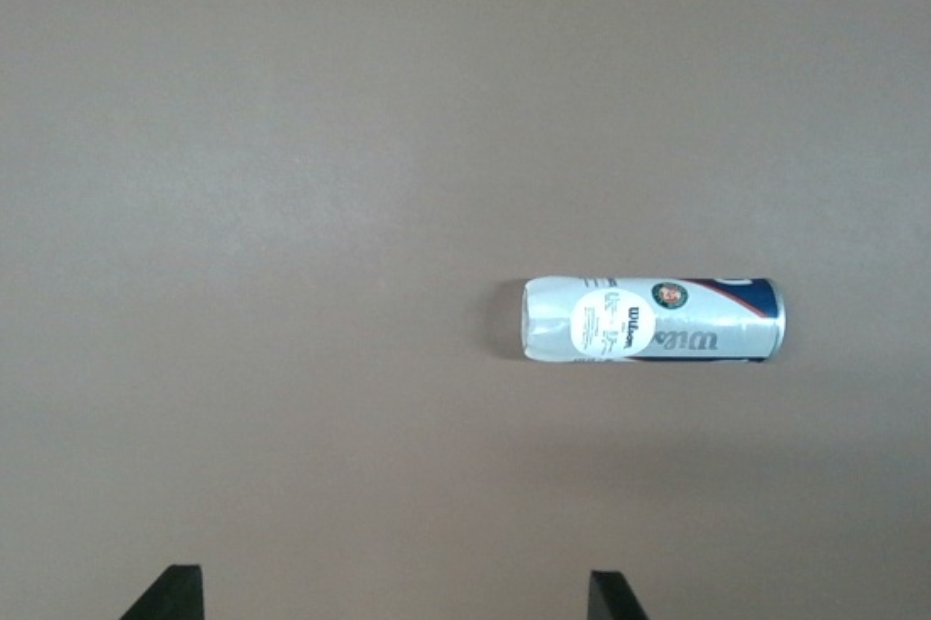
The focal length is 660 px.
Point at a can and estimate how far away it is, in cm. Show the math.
Position in the image: (577, 318)
Edge pixels: (522, 319), (784, 319)
Size in the image = 784 - 522 = 262 px
Physical size ≈ 21.6 cm
Distance from the camera = focal length × physical size / size in the image = 660 × 21.6 / 262 = 54.4 cm
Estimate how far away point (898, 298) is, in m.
0.604
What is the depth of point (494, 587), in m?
0.656
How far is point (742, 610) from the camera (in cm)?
65.0
